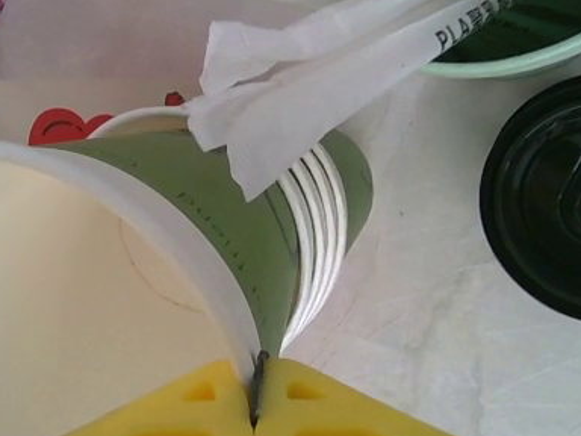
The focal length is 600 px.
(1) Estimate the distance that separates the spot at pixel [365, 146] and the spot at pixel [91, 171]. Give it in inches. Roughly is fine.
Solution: The distance separating the spot at pixel [365, 146] and the spot at pixel [91, 171] is roughly 9 inches.
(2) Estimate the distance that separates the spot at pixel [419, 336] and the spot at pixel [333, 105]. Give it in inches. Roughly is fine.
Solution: The distance separating the spot at pixel [419, 336] and the spot at pixel [333, 105] is roughly 9 inches.
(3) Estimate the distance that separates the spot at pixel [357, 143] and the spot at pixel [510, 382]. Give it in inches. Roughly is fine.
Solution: The distance separating the spot at pixel [357, 143] and the spot at pixel [510, 382] is roughly 6 inches.
